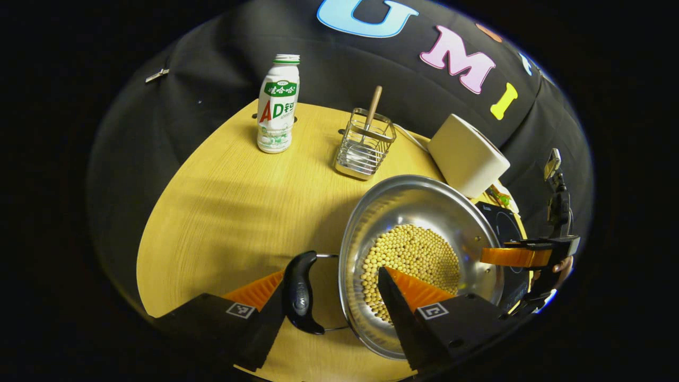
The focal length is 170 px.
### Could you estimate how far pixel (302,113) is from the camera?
The camera is 16.8 in from pixel (302,113).

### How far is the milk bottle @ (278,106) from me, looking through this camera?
Looks like 8.0 in.

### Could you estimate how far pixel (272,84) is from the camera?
The depth is 6.8 in.

